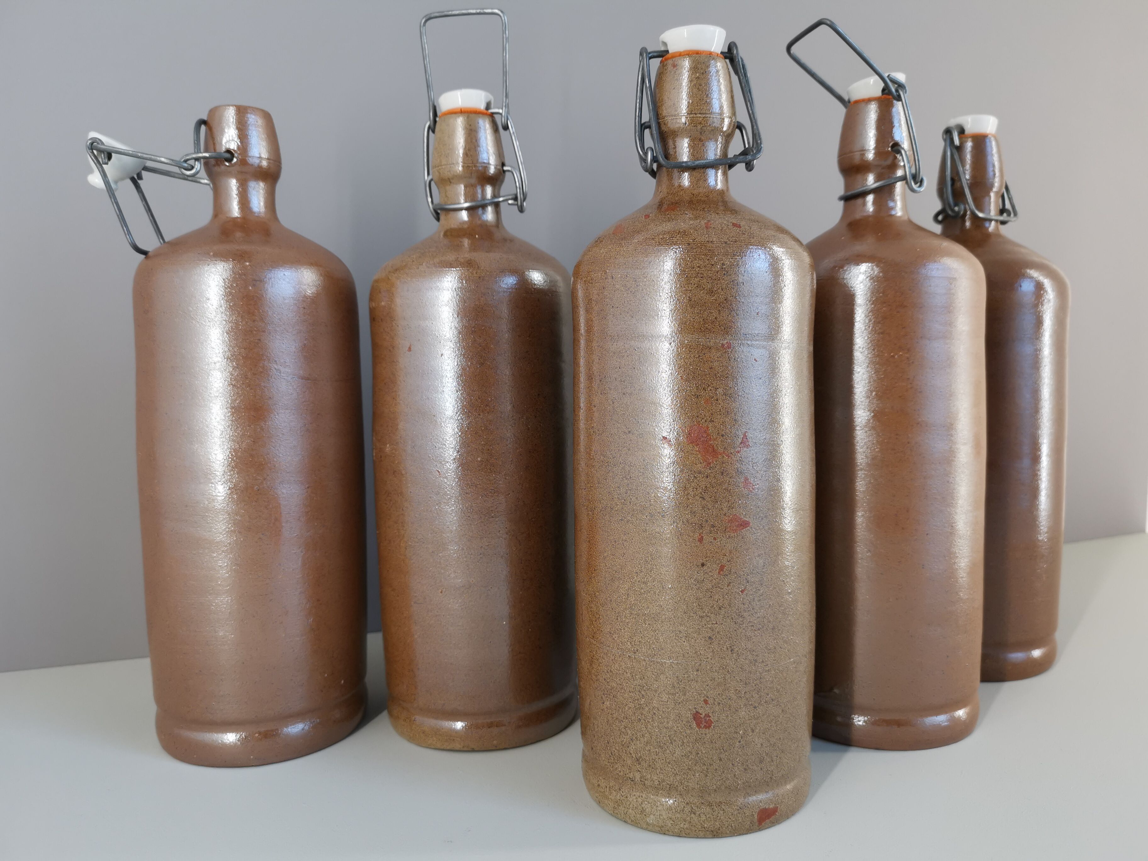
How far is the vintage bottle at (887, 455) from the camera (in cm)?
40.1
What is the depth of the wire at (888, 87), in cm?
38.9
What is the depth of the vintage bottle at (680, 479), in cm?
33.4
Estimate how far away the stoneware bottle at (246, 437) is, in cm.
39.5
